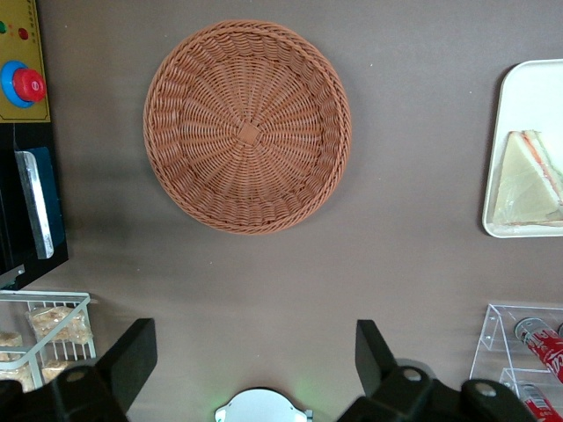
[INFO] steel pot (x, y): Not in the image
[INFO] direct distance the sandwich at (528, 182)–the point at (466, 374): 394 millimeters
